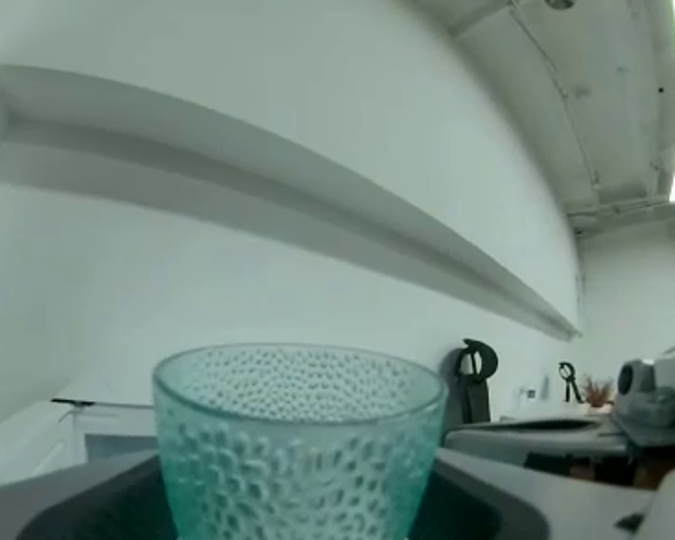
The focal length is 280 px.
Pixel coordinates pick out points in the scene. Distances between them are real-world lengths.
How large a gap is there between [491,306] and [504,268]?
27.4cm

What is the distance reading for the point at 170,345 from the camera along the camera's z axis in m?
0.452

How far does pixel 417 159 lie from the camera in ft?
2.645

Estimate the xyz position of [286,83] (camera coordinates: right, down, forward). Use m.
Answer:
(-0.095, -0.398, 0.542)

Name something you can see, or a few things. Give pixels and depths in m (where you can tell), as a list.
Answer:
- cup [297,493]
- wall [260,177]: 0.647 m

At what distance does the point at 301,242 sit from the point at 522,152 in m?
2.020

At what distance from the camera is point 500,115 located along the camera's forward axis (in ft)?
5.505

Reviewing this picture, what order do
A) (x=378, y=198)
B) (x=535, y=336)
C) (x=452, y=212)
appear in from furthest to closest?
(x=535, y=336) > (x=452, y=212) > (x=378, y=198)

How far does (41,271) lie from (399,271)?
913 millimetres

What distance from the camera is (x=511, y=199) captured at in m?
1.375

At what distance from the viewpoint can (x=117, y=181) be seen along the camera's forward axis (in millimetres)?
440

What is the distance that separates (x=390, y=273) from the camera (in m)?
0.873

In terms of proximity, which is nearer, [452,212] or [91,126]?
[91,126]

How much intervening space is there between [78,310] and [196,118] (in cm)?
40.8

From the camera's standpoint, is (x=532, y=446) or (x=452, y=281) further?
(x=452, y=281)

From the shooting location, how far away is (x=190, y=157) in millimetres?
544

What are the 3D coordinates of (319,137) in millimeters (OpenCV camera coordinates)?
(-32, -282, 573)

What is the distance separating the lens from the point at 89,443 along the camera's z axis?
0.521 ft
